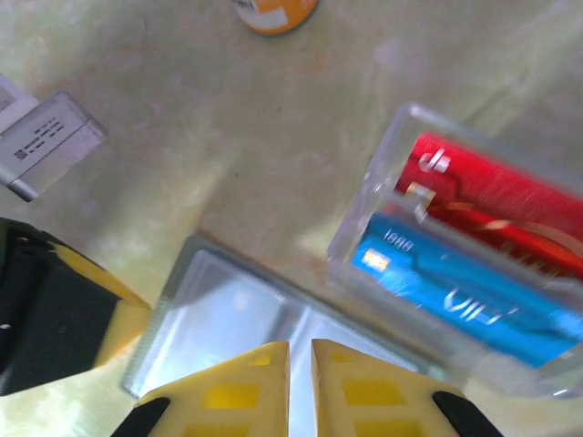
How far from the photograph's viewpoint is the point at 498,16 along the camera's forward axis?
7.36 inches

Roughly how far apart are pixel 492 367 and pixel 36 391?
0.282 m

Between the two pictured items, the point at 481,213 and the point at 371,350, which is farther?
the point at 371,350

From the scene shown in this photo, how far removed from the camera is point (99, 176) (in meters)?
0.245

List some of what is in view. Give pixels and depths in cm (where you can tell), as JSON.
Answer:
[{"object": "small clear tray", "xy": [387, 177]}, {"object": "blue card", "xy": [455, 289], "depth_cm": 14.5}, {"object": "holder", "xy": [232, 319], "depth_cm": 19.7}, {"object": "red card", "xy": [496, 191], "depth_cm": 12.9}]

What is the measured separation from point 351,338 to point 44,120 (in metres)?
0.167

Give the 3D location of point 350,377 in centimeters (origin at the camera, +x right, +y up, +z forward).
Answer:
(1.1, -3.2, 7.0)

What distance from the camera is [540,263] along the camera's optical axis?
135 millimetres

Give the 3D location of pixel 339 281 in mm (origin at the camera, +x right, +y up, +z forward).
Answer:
(25, -34, 193)

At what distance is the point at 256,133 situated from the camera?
0.712ft

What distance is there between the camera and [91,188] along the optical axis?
246 millimetres

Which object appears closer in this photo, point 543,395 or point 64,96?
point 64,96

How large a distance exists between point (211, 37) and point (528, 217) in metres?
0.212

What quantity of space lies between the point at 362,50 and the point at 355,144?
0.056 metres

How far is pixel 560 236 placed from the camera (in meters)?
0.126

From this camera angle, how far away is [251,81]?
0.728 ft

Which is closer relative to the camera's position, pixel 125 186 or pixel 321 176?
pixel 321 176

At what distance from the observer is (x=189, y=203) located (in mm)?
224
